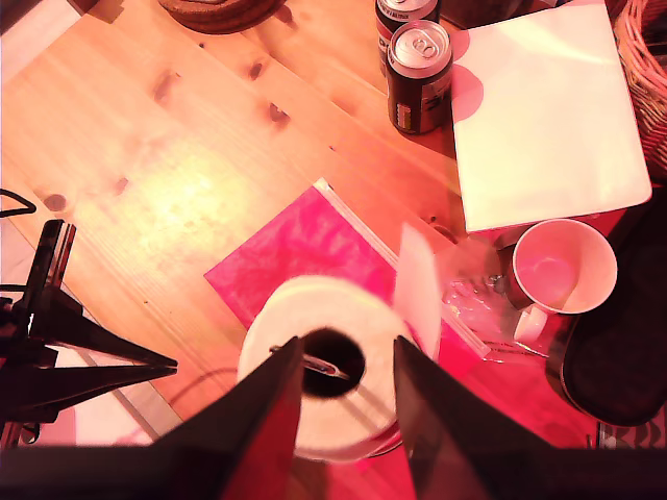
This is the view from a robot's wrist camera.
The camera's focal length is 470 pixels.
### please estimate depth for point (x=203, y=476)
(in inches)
2.5

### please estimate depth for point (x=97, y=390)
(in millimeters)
281

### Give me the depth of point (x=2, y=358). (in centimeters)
26.1

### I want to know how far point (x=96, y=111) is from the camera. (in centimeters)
61.1

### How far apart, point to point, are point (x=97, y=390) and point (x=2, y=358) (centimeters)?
5.2

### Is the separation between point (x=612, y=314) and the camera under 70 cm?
Yes.

